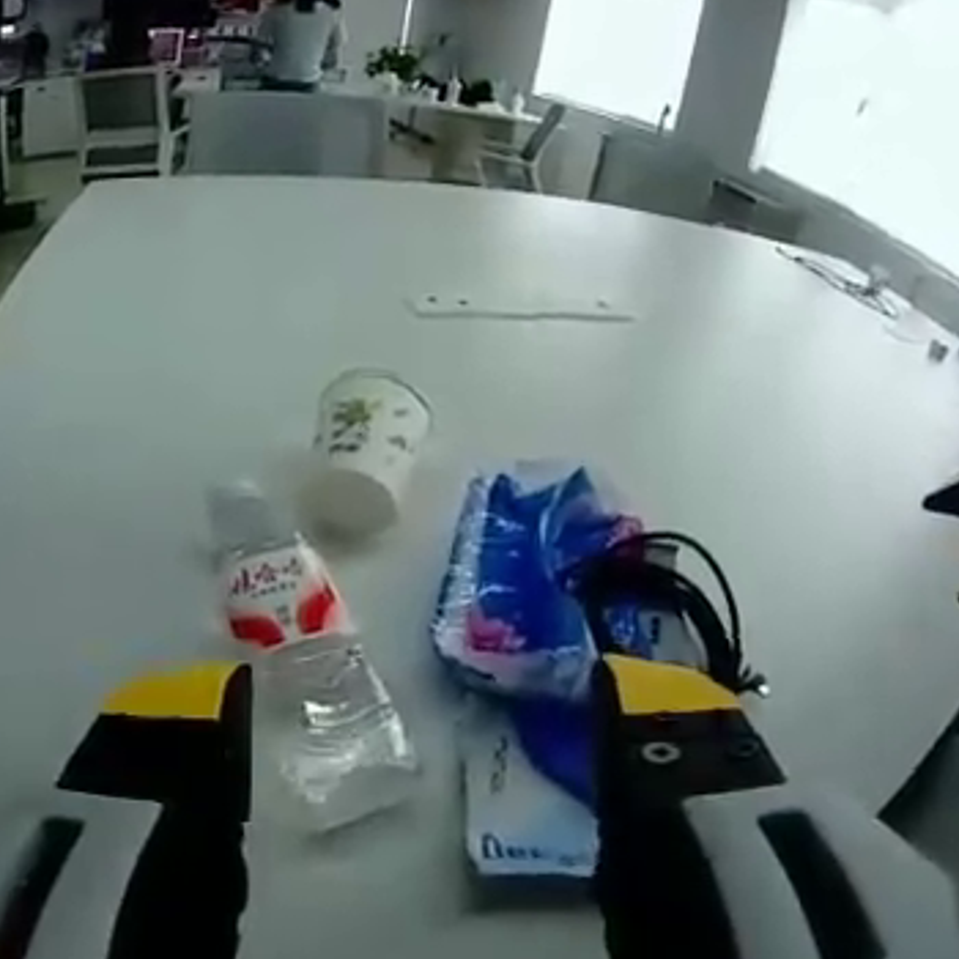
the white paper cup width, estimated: 5.5 cm
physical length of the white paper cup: 10.0 cm
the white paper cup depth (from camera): 31.9 cm
